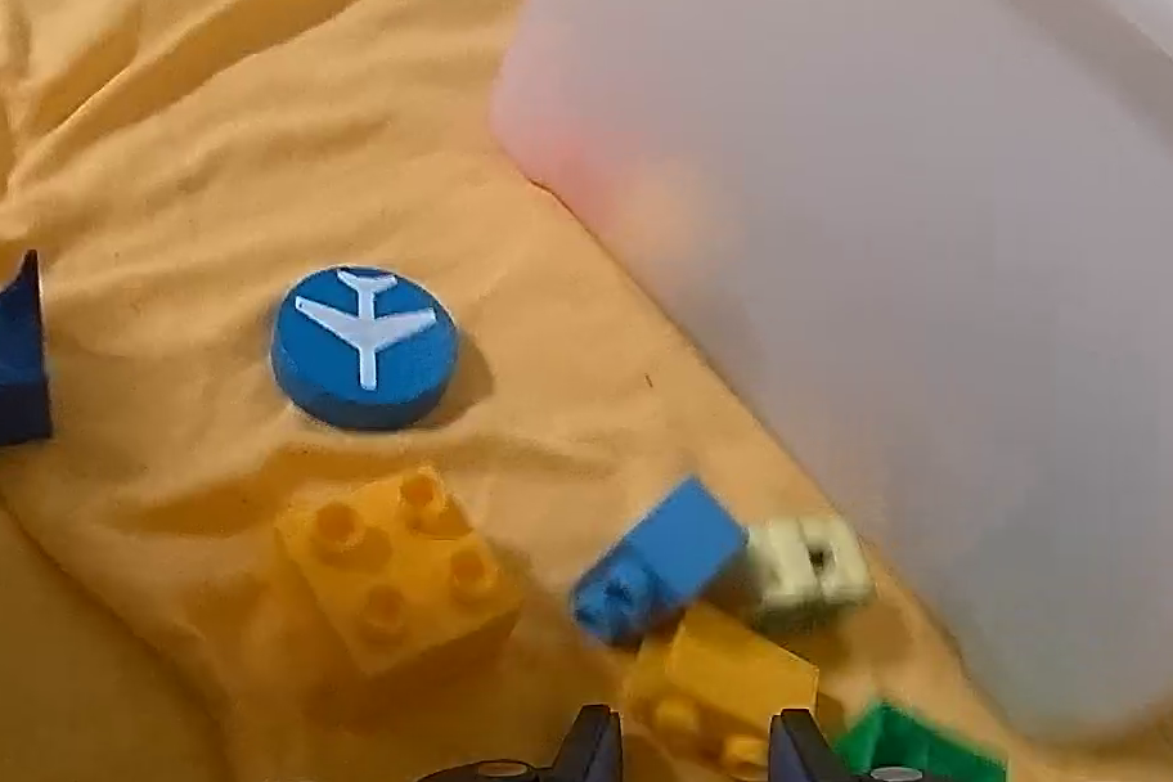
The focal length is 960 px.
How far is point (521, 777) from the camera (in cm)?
10.2
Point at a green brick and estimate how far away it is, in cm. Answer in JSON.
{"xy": [888, 736], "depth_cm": 17.2}
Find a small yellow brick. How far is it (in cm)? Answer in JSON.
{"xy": [409, 585], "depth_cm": 14.9}
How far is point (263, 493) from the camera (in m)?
0.163
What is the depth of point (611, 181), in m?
0.233
